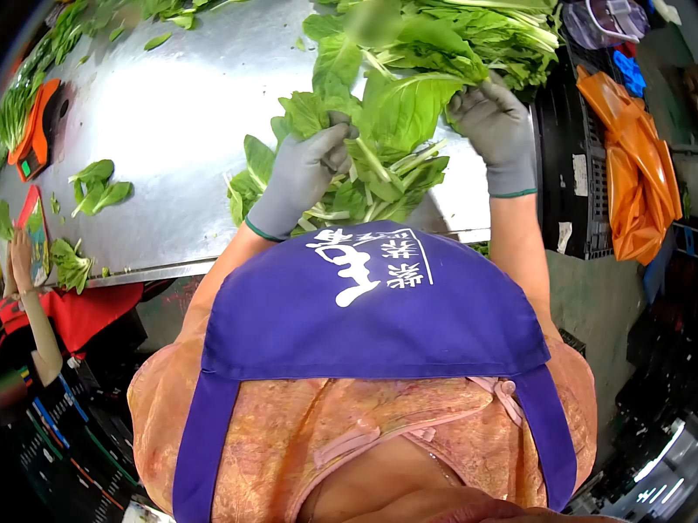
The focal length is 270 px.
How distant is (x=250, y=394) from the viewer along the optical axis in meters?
0.152

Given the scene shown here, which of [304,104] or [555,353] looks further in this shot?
[304,104]

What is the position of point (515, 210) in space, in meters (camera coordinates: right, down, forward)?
(0.204, -0.063, 0.282)

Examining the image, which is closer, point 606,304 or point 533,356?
point 533,356

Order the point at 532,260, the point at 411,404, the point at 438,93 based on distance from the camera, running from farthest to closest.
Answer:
the point at 532,260
the point at 438,93
the point at 411,404

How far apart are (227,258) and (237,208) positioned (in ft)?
0.527

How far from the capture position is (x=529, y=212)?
0.281 meters

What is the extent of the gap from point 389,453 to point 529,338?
0.127 m

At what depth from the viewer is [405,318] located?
182 millimetres

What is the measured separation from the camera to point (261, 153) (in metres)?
0.405

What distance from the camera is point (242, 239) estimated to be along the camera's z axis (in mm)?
313

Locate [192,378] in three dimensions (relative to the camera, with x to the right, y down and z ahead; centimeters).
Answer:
(-10.5, 7.6, 14.3)

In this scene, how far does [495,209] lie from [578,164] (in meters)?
0.238

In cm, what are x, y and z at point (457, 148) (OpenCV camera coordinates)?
(20.0, -21.5, 44.3)

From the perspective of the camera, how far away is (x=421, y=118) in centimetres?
20.3

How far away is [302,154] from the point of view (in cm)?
27.4

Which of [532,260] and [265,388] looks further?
[532,260]

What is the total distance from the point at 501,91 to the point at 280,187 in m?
0.277

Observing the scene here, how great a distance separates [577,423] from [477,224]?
42.1 cm

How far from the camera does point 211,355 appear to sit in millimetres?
158

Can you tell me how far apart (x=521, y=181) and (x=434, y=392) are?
10.75 inches

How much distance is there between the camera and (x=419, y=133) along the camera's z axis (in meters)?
0.206

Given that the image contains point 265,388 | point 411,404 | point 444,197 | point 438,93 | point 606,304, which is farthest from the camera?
point 606,304
